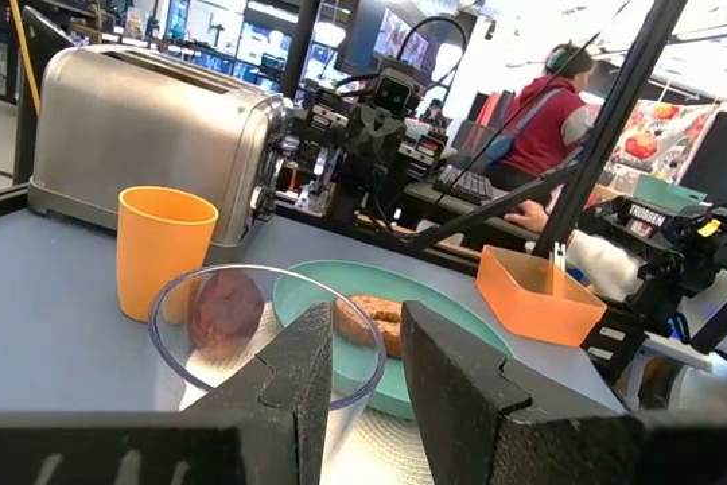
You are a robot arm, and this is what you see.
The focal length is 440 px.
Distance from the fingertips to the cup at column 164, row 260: 11.2 inches.
